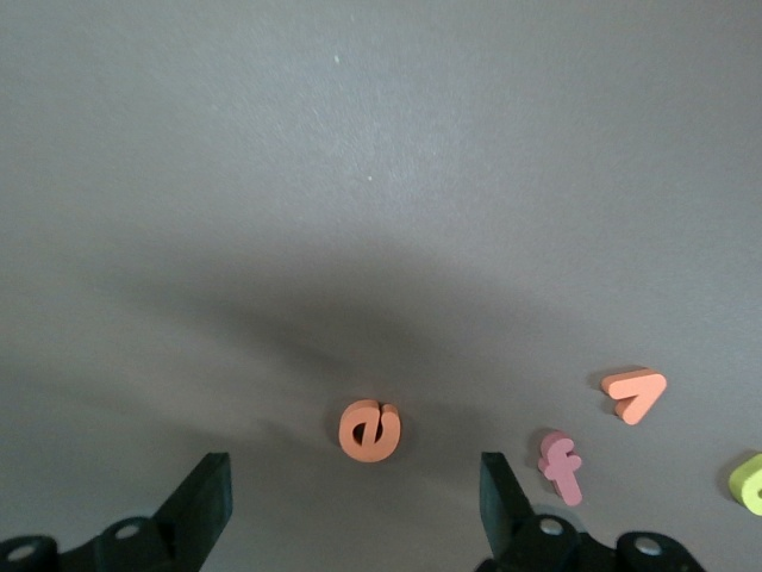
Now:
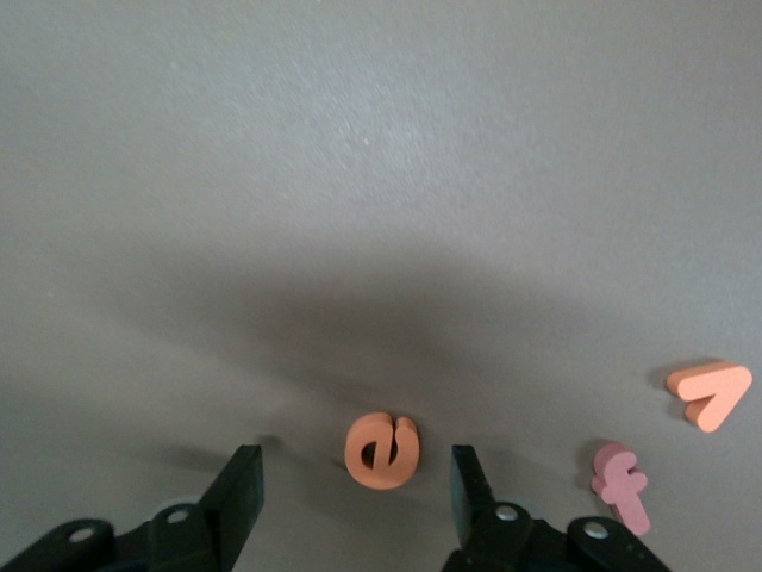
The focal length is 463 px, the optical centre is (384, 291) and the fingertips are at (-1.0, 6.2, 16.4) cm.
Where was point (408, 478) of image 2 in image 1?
[391, 453]
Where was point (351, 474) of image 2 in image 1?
[344, 449]
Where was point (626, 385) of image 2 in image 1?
[570, 385]
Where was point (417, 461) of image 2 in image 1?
[398, 440]
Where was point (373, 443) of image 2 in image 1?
[362, 424]
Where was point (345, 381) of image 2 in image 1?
[341, 372]
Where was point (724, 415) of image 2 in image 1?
[644, 411]
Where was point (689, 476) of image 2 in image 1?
[615, 459]
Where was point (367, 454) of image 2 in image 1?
[357, 433]
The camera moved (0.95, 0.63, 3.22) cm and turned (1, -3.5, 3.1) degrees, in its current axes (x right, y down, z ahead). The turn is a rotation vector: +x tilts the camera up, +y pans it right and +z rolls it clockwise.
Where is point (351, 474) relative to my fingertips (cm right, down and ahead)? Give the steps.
Same point in image 1: (344, 449)
Lens distortion: small
Corrected for the turn = (344, 449) rotated by (-1, 3.5, -3.1) degrees = (381, 459)
Shift in x = 381 - 351 = 30 px
Pixels from centre = 381 - 384 = -3 px
Depth = (focal length · move right - pixels from centre · move ahead) / shift = (463 · 0.95 - (-3) · 3.22) / 30 = (439.85 - (-9.66)) / 30 = 449.51 / 30 = 15.0 cm
Right of the camera = (x - centre x) · depth / focal length = (351 - 384) · 15.0 / 463 = -1.1 cm
Down from the camera = (y - centre y) · depth / focal length = (474 - 291) · 15.0 / 463 = 5.9 cm
From the fingertips = (right, down, depth) - fingertips = (-1.1, 5.9, 15.0) - (-1.0, 6.2, 16.4) = (-0.1, -0.3, -1.4) cm
If I closed now, would that point be between the fingertips? yes
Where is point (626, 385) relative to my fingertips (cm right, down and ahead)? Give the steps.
Same point in image 1: (570, 385)
Lens distortion: small, but there's too little parallax to triangulate reliably
Depth by eye ≈ 16.3 cm
Right of the camera = (x - centre x) · depth / focal length = (626 - 384) · 16.3 / 463 = 8.5 cm
Down from the camera = (y - centre y) · depth / focal length = (385 - 291) · 16.3 / 463 = 3.3 cm
From the fingertips = (right, down, depth) - fingertips = (8.5, 3.3, 16.3) - (-1.0, 6.2, 16.4) = (9.5, -2.9, -0.1) cm
If I closed now, would that point be between the fingertips? no
